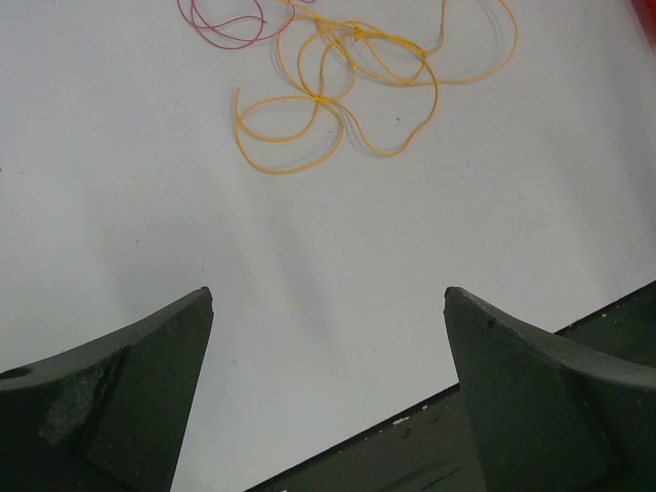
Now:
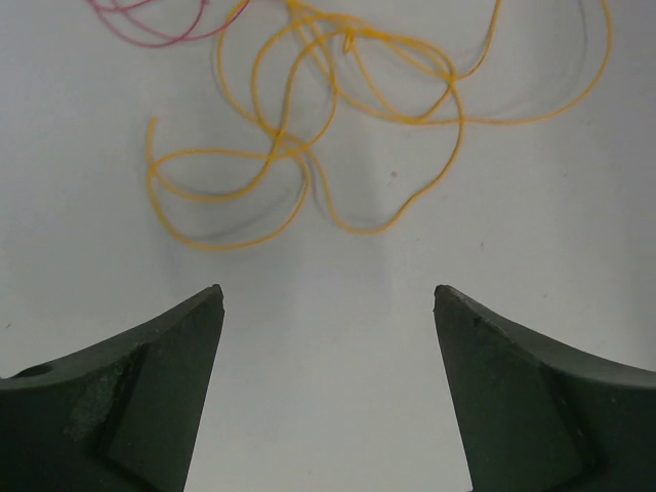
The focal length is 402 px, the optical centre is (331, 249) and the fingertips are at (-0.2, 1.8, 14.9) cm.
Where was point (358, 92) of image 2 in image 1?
[366, 68]
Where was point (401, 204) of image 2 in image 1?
[406, 138]
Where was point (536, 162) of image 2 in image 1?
[489, 106]
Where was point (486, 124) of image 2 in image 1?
[451, 84]
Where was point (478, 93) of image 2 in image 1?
[442, 66]
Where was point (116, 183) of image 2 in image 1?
[215, 132]
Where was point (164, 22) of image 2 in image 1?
[239, 34]
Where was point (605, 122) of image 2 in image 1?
[527, 78]
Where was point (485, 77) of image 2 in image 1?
[444, 56]
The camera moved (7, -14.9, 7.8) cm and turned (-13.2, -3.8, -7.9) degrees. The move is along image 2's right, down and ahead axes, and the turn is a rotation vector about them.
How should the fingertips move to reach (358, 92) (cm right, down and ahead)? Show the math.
In image 1: (366, 68)
Lens distortion: small
With the camera's turn undone = (366, 68) rotated by (13.2, 3.8, 7.9) degrees = (436, -51)
Shift in y = -51 - 92 = -143 px
Pixels from centre = -51 - 249 = -300 px
Depth = (focal length * move down - pixels from centre * move ahead) / shift = (402 * (-14.9) - (-300) * 7.8) / (-143) = (-5989.8 - (-2340)) / (-143) = -3649.8 / (-143) = 25.5 cm
Right of the camera = (x - centre x) * depth / focal length = (358 - 331) * 25.5 / 402 = 1.7 cm
Down from the camera = (y - centre y) * depth / focal length = (92 - 249) * 25.5 / 402 = -10.0 cm
Offset = (right, down, depth) - fingertips = (1.7, -10.0, 25.5) - (-0.2, 1.8, 14.9) = (1.9, -11.8, 10.6) cm
If I closed now, would that point be between the fingertips? no
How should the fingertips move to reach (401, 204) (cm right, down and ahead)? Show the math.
In image 1: (406, 138)
Lens distortion: small
With the camera's turn undone = (406, 138) rotated by (13.2, 3.8, 7.9) degrees = (466, 42)
Shift in y = 42 - 204 = -162 px
Pixels from centre = 42 - 249 = -207 px
Depth = (focal length * move down - pixels from centre * move ahead) / shift = (402 * (-14.9) - (-207) * 7.8) / (-162) = (-5989.8 - (-1614.6)) / (-162) = -4375.2 / (-162) = 27.0 cm
Right of the camera = (x - centre x) * depth / focal length = (401 - 331) * 27.0 / 402 = 4.7 cm
Down from the camera = (y - centre y) * depth / focal length = (204 - 249) * 27.0 / 402 = -3.0 cm
Offset = (right, down, depth) - fingertips = (4.7, -3.0, 27.0) - (-0.2, 1.8, 14.9) = (4.9, -4.8, 12.1) cm
If I closed now, would that point be between the fingertips? no
